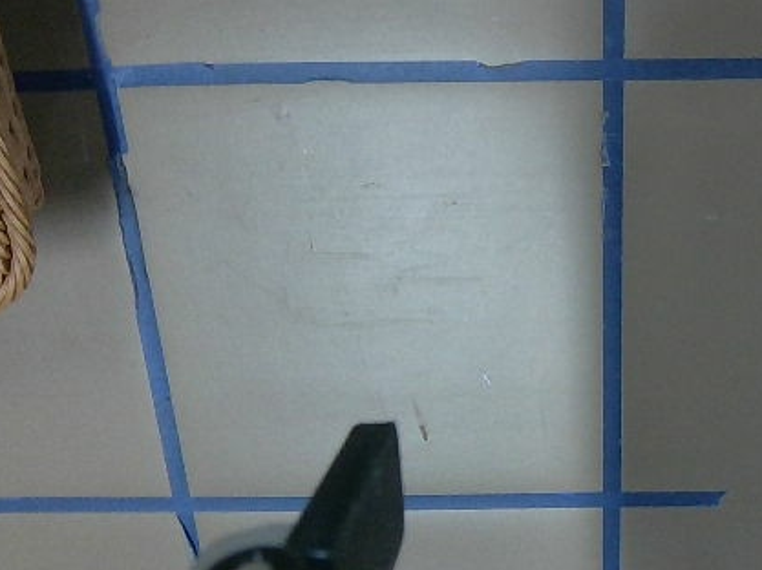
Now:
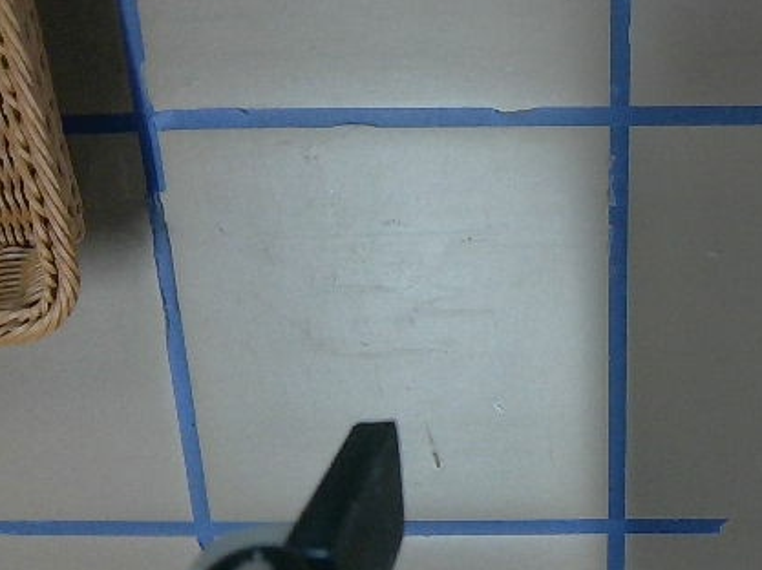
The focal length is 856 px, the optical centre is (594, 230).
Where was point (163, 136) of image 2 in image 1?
[123, 93]
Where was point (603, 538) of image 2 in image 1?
[598, 511]
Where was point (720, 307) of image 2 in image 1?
[720, 273]
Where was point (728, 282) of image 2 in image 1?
[728, 246]
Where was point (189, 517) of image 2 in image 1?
[166, 493]
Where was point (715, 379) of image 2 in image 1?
[714, 348]
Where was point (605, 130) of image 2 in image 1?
[597, 85]
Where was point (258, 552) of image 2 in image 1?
on the gripper
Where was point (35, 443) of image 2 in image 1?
[2, 417]
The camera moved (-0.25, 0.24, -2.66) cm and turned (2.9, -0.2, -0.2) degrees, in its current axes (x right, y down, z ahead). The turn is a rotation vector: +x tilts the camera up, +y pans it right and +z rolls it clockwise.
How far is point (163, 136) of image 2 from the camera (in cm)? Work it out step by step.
Match in image 1: (123, 93)
Lens distortion: small
Without the rotation = (123, 93) rotated by (-2.9, 0.2, 0.2) degrees = (130, 136)
Parallax in x = 130 − 163 = -33 px
Pixels from centre = 130 − 594 = -464 px
Depth = (focal length × move right − pixels from centre × move ahead) ÷ parallax = (856 × (-0.25) − (-464) × (-2.66)) ÷ (-33) = (-214 − 1234.24) ÷ (-33) = -1448.24 ÷ (-33) = 43.9 cm
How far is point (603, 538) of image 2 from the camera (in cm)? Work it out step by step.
Match in image 1: (598, 511)
Lens distortion: small
Without the rotation = (598, 511) rotated by (-2.9, 0.2, 0.2) degrees = (600, 560)
Parallax in y = 560 − 538 = 22 px
Pixels from centre = 560 − 230 = 330 px
Depth = (focal length × move down − pixels from centre × move ahead) ÷ parallax = (856 × 0.24 − 330 × (-2.66)) ÷ 22 = (205.44 − (-877.8)) ÷ 22 = 1083.24 ÷ 22 = 49.2 cm
